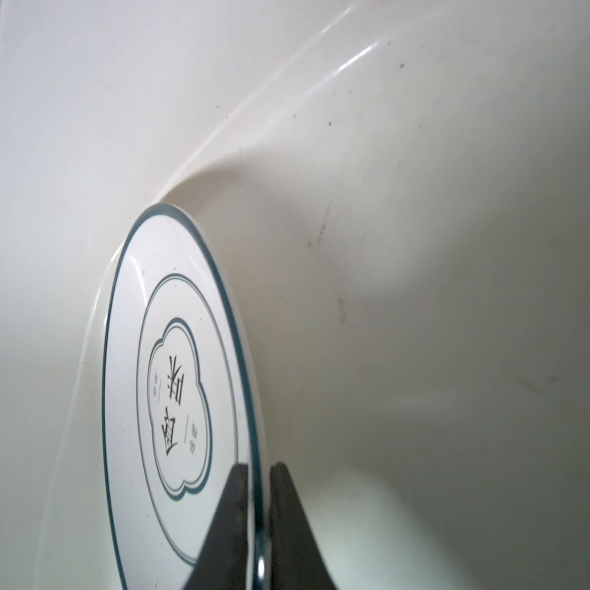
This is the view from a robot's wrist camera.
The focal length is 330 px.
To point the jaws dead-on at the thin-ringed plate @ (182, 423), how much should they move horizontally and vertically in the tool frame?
0.034 meters left; 0.035 meters down
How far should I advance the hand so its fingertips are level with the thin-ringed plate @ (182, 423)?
0.052 meters
